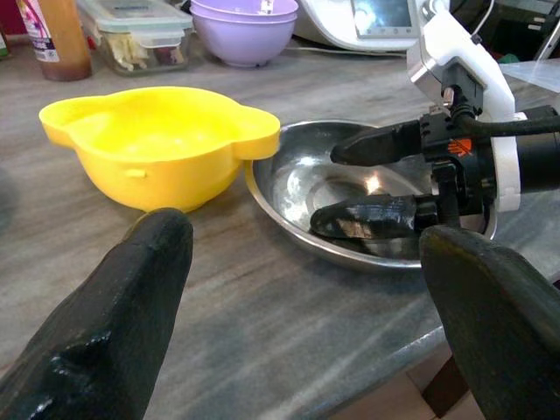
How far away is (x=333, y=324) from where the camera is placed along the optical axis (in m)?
0.182

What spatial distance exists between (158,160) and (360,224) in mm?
119

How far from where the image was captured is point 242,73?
46.3 cm

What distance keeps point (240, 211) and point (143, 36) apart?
0.283m

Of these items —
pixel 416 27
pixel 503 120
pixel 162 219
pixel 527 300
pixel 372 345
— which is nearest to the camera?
pixel 527 300

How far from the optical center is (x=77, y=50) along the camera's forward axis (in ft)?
1.276

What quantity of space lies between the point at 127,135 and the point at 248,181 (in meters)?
0.103

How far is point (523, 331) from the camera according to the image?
6.1 centimetres

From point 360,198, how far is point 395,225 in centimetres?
2.8

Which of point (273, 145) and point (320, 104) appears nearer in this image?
point (273, 145)

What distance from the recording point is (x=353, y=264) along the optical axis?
187mm

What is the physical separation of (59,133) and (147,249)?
177 millimetres

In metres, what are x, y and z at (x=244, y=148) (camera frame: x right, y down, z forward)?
(-0.023, -0.035, 0.207)

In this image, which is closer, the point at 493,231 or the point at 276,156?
the point at 493,231

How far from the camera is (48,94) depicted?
0.368 m

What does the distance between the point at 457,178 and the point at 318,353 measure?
12.2cm

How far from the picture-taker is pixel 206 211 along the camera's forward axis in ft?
0.787

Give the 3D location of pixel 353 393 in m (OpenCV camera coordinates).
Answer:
(0.031, 0.083, 0.158)

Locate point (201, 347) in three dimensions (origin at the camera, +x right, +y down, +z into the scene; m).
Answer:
(-0.038, 0.065, 0.166)

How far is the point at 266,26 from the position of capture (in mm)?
435

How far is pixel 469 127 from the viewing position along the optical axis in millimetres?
167

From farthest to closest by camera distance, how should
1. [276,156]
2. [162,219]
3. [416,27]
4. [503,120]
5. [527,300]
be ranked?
1. [416,27]
2. [276,156]
3. [503,120]
4. [162,219]
5. [527,300]

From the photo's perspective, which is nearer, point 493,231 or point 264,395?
point 264,395
